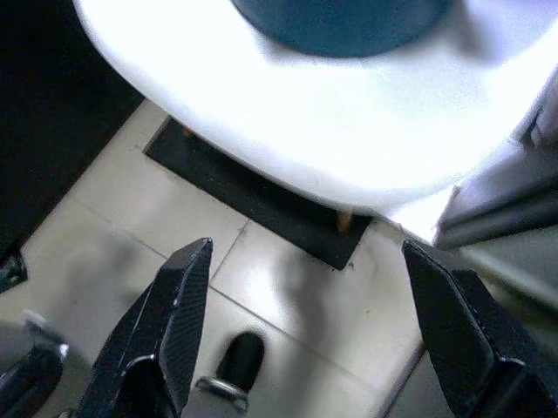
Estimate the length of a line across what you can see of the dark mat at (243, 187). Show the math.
Actual size ≈ 42.9 cm
Opposite edges: (150, 141), (356, 244)
Size in the image = √((356 - 150)² + (244 - 141)²) = 230 px
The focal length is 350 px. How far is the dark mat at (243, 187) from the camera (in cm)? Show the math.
Depth = focal length · actual size / size in the image = 350 · 42.9 / 230 = 65.3 cm
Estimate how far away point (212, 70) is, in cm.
25.9
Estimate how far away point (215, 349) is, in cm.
64.8
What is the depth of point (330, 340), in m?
0.648
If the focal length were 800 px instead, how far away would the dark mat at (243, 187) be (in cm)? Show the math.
Depth = focal length · actual size / size in the image = 800 · 42.9 / 230 = 149.2 cm
